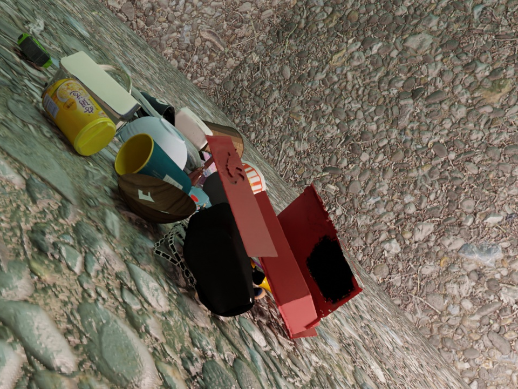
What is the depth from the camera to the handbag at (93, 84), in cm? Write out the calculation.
Edges: (60, 59), (138, 109)
Actual size across the line of sight ≈ 16.8 cm
Apparent size = sqrt((138 - 60)^2 + (109 - 59)^2) = 93 px
Focal length ≈ 500 px
Distance = focal length * actual size / apparent size = 500 * 16.8 / 93 = 90.3 cm
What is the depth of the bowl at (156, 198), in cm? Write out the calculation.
Edges: (118, 177), (194, 212)
Actual size across the line of sight ≈ 12.1 cm
Apparent size = sqrt((194 - 118)^2 + (212 - 177)^2) = 84 px
Distance = focal length * actual size / apparent size = 500 * 12.1 / 84 = 72.0 cm
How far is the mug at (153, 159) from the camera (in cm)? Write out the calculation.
Edges: (114, 162), (191, 183)
Actual size across the line of sight ≈ 13.1 cm
Apparent size = sqrt((191 - 114)^2 + (183 - 162)^2) = 80 px
Distance = focal length * actual size / apparent size = 500 * 13.1 / 80 = 81.9 cm
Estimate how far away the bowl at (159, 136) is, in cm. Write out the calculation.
Edges: (119, 130), (186, 162)
Actual size across the line of sight ≈ 14.9 cm
Apparent size = sqrt((186 - 119)^2 + (162 - 130)^2) = 74 px
Distance = focal length * actual size / apparent size = 500 * 14.9 / 74 = 100.7 cm
